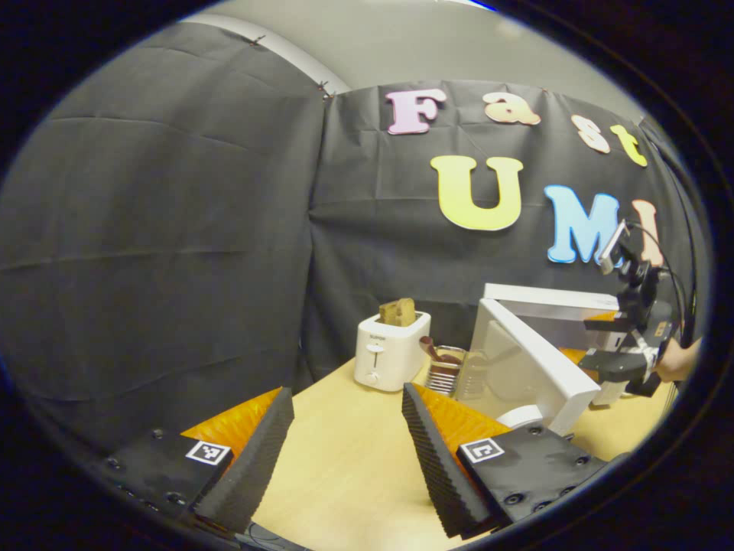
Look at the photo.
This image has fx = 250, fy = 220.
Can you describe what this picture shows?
A wide-angle view past two black and orange gripper fingers shows a light wooden table with kitchen items on it, in front of black curtains decorated with colorful letters.

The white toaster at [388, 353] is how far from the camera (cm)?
49.5 cm.

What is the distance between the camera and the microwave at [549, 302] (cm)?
37.7 cm.

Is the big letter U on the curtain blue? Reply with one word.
No

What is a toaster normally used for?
Browning slices of bread

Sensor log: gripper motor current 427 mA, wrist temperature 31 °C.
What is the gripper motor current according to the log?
The gripper motor current is 427 mA.

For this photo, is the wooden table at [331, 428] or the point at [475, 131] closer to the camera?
The wooden table at [331, 428].

